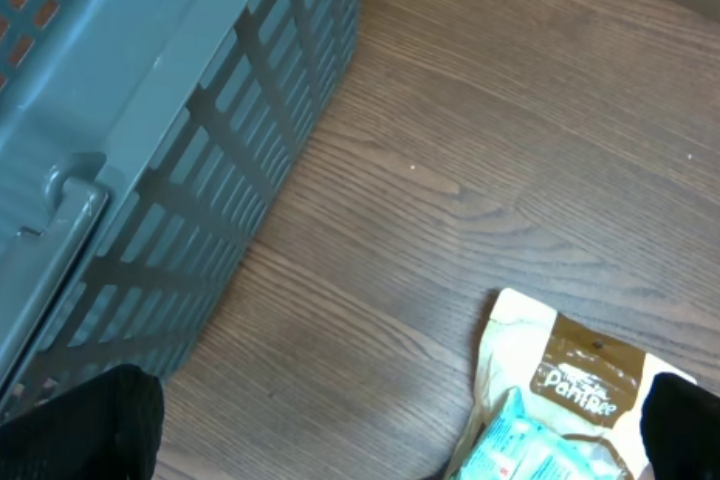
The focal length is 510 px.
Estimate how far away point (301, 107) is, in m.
0.32
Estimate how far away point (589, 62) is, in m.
0.45
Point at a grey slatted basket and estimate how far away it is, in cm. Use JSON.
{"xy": [124, 62], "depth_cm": 42.0}
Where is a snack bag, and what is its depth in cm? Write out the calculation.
Position in the image: (565, 380)
Opposite edges: (473, 390), (643, 469)
Apparent size = √((643 - 473)² + (469 - 390)²) = 187 px
Real size ≈ 12.9 cm
Distance from the camera = focal length × real size / apparent size = 510 × 12.9 / 187 = 35.2 cm
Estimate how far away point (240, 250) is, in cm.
35.7
